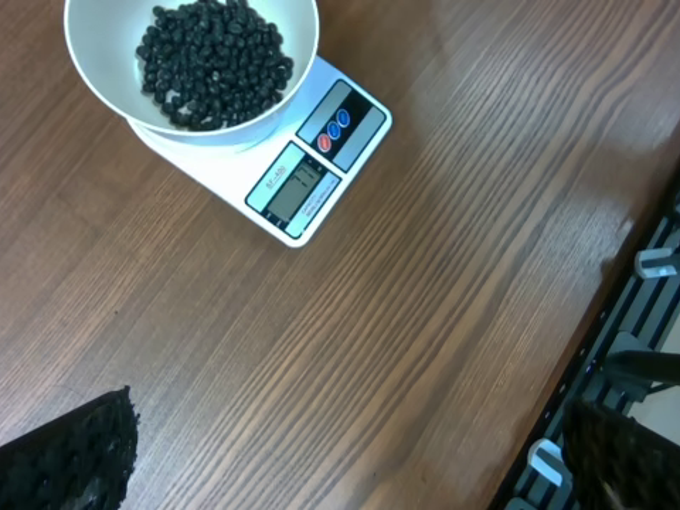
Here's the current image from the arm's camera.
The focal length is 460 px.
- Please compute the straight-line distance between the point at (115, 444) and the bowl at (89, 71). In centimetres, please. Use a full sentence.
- The vector from the point at (115, 444) to the bowl at (89, 71) has a length of 29.4 cm.
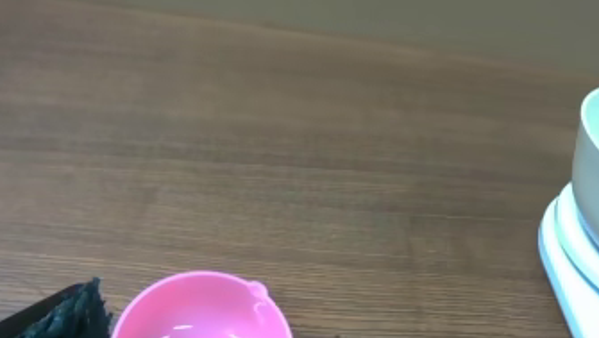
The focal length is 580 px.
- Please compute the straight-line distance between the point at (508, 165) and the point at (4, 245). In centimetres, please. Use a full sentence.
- The vector from the point at (508, 165) to the point at (4, 245) has a length of 33.9 cm.
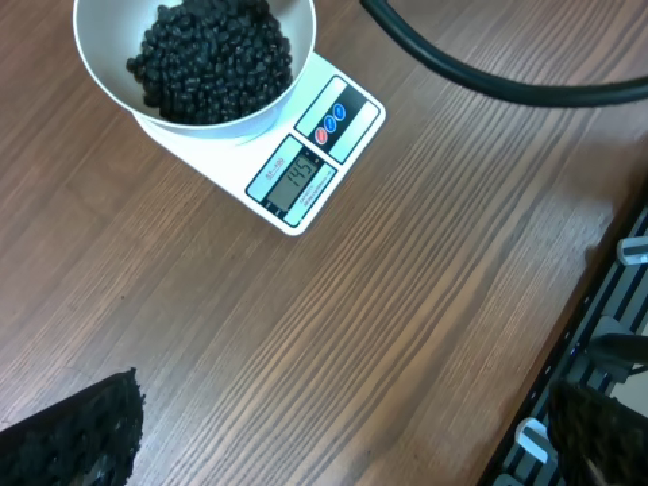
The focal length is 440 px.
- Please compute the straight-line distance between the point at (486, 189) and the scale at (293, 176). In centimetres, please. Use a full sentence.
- The vector from the point at (486, 189) to the scale at (293, 176) has a length of 19.2 cm.
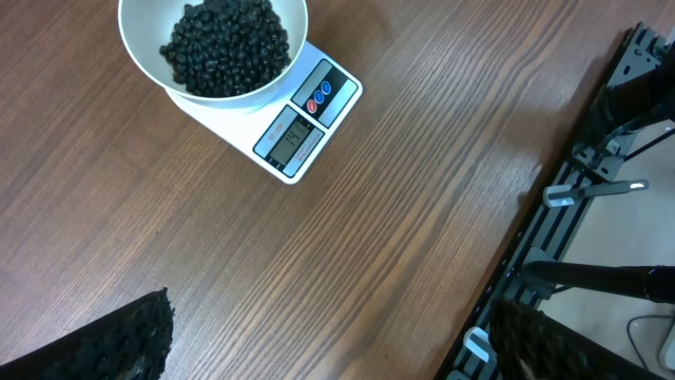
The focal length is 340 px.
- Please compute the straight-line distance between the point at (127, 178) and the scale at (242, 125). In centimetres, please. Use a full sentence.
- The vector from the point at (127, 178) to the scale at (242, 125) has a length of 14.1 cm.
